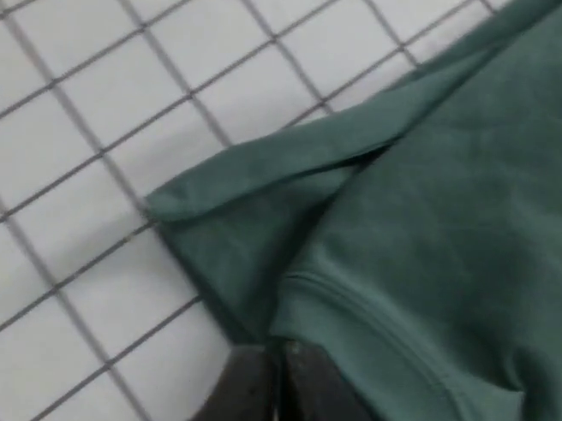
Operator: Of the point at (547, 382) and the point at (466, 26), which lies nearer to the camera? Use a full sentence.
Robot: Of the point at (547, 382) and the point at (466, 26), the lower depth value goes to the point at (547, 382).
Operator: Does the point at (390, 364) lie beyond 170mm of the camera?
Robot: yep
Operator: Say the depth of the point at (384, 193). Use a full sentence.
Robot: From the viewpoint of this photo, the point at (384, 193) is 327mm away.
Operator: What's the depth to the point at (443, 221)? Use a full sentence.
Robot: Seen from the camera, the point at (443, 221) lies at a depth of 335mm.
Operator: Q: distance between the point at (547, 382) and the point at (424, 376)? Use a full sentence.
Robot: A straight line from the point at (547, 382) to the point at (424, 376) would be 46mm long.
